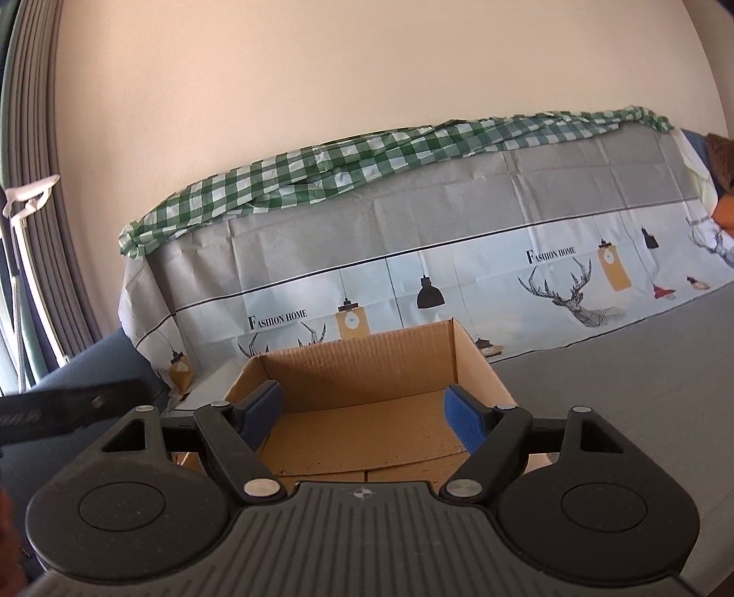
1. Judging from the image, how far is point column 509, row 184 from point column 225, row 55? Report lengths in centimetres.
about 85.5 cm
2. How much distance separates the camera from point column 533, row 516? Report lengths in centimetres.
about 4.6 cm
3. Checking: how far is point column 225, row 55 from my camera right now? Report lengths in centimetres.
about 73.3 cm
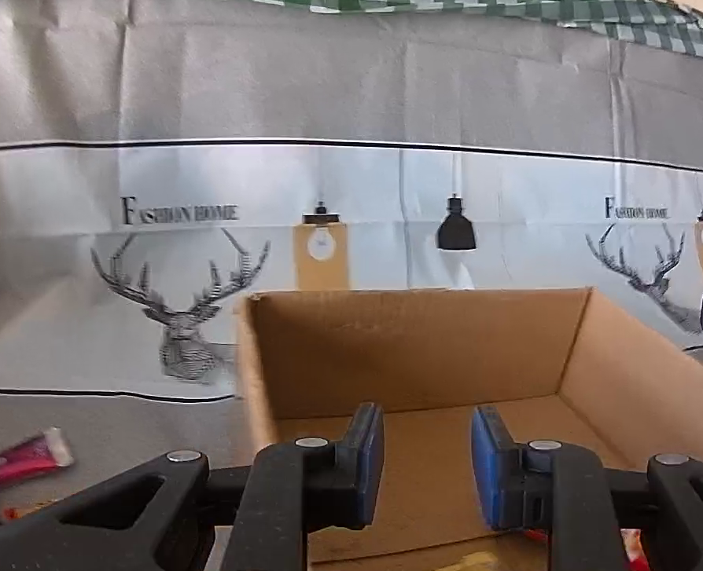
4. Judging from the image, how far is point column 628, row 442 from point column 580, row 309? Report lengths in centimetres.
about 11.4 cm
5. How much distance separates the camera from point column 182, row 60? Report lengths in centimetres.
about 56.1 cm
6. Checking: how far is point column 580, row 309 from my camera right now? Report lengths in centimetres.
about 44.3 cm
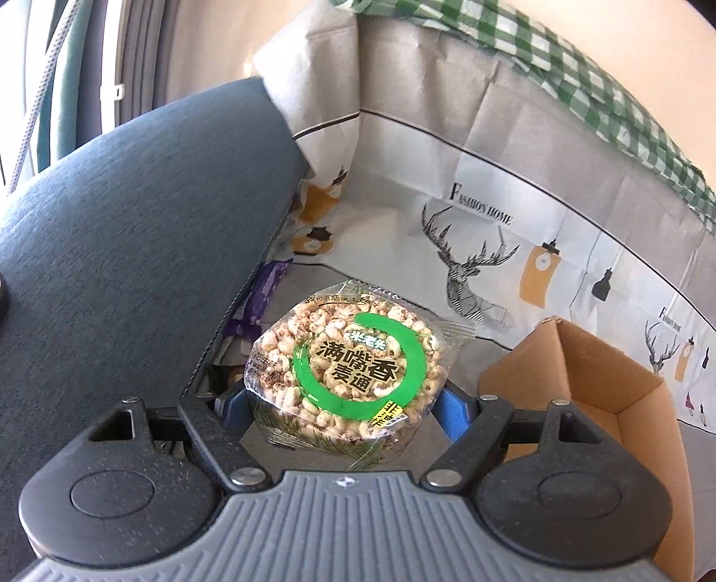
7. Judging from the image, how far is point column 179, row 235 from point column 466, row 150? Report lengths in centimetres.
about 43.5 cm
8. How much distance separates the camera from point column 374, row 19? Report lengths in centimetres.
about 35.0 cm
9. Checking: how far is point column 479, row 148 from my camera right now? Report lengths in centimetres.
about 45.0 cm
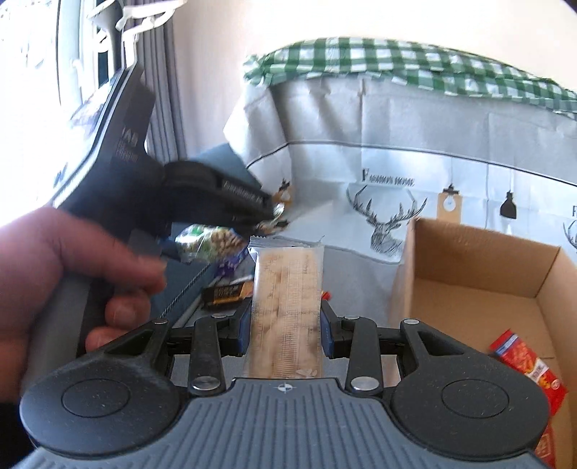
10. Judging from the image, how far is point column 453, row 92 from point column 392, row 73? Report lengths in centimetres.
about 14.5 cm
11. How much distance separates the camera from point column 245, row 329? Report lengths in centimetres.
about 10.5 cm
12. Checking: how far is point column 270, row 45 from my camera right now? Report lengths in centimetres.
about 68.6 cm
